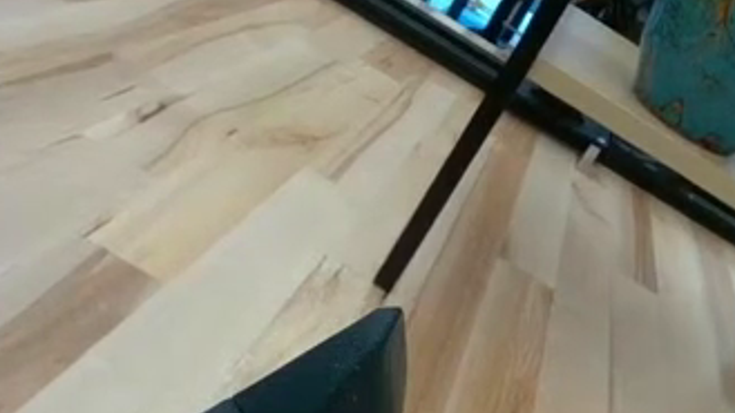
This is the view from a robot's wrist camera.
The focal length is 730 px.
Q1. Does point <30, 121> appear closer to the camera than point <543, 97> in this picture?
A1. Yes.

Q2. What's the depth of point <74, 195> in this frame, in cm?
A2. 35.1 centimeters.

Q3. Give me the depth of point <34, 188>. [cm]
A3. 34.5 centimeters.

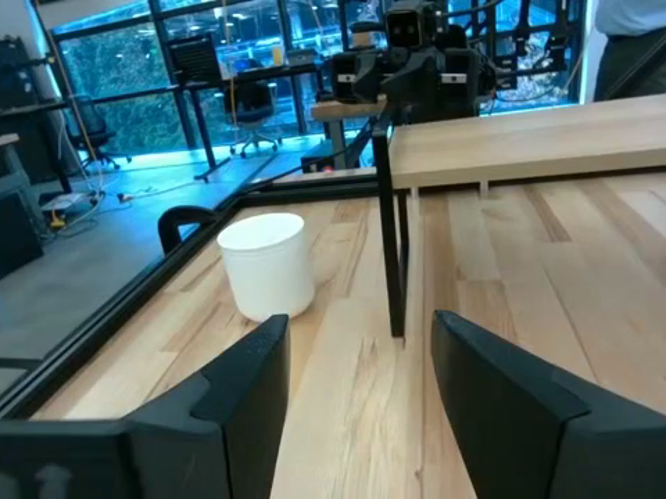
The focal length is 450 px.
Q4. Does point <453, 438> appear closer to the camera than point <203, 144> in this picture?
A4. Yes.

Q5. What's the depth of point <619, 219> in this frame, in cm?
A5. 55.8 centimeters.

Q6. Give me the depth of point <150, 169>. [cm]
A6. 503.0 centimeters.

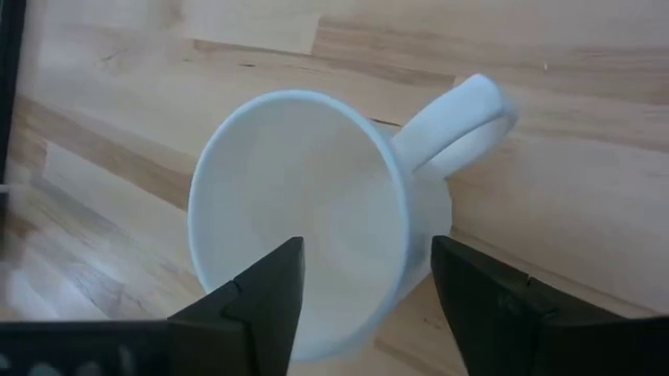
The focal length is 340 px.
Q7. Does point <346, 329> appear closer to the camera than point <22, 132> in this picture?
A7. Yes.

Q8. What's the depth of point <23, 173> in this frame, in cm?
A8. 41.6 centimeters.

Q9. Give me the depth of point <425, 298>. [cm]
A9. 18.6 centimeters.

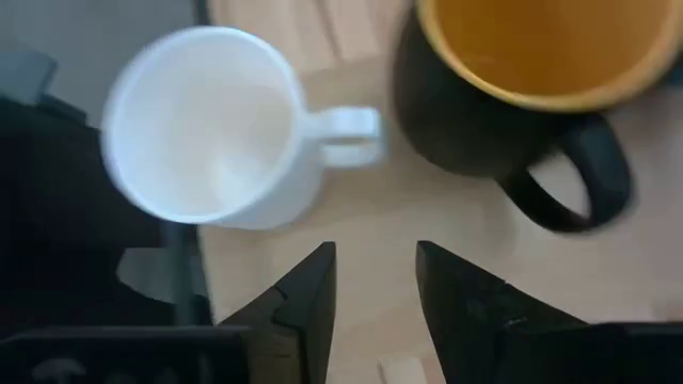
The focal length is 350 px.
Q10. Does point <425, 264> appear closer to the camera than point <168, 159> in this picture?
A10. Yes.

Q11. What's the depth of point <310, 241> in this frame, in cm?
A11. 23.4 centimeters.

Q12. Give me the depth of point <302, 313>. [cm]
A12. 6.3 centimeters.

